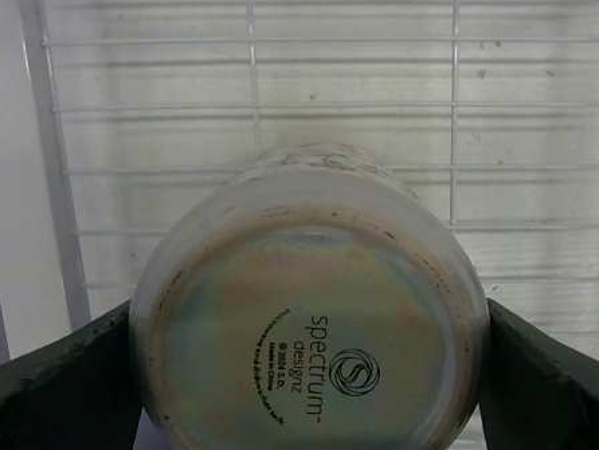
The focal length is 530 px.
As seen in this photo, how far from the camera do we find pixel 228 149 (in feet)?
0.90

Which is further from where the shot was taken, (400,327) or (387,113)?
(387,113)

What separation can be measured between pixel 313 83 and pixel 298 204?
0.552ft

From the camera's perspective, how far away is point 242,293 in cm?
11.4

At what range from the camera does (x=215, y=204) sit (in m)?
0.12

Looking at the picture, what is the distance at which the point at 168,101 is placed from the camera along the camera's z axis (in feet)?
0.89

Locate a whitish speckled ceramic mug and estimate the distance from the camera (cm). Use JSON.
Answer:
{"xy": [305, 336], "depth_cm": 11.4}

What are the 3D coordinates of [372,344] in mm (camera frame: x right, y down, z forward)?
(16, 26, 114)

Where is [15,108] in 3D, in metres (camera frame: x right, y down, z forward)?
(-0.143, -0.059, 0.276)

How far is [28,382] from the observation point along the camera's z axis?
0.294 feet

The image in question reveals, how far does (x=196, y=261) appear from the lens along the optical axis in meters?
0.11

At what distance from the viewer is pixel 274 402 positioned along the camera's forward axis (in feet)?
0.39

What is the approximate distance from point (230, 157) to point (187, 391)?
0.17 meters

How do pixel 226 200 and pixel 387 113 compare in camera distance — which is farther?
pixel 387 113

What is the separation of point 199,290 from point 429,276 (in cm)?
5.0

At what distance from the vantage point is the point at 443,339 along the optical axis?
113 millimetres

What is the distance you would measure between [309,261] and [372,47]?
180mm
